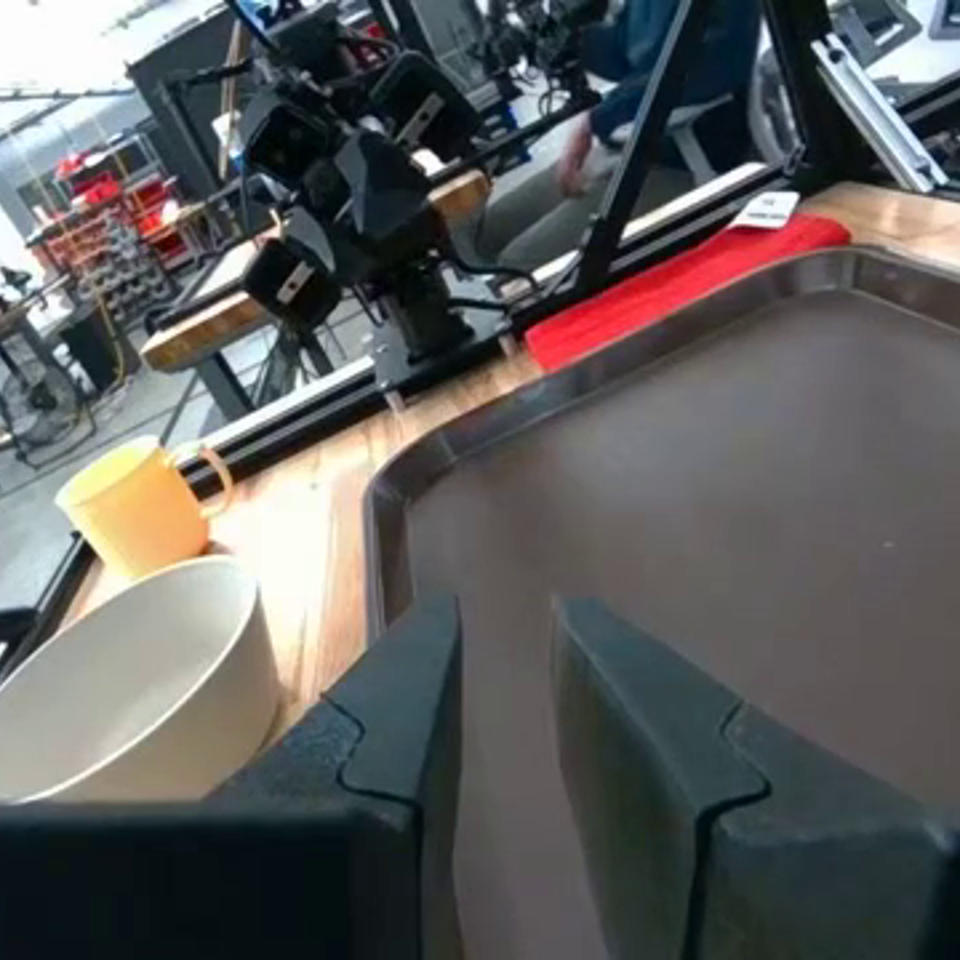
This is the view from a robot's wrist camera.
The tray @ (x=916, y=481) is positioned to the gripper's right.
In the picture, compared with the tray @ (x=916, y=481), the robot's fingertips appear lower.
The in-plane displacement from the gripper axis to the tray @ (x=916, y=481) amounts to 19.1 cm right and 6.7 cm down.
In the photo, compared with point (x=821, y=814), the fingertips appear higher.
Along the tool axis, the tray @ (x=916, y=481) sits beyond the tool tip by 24.7 cm.
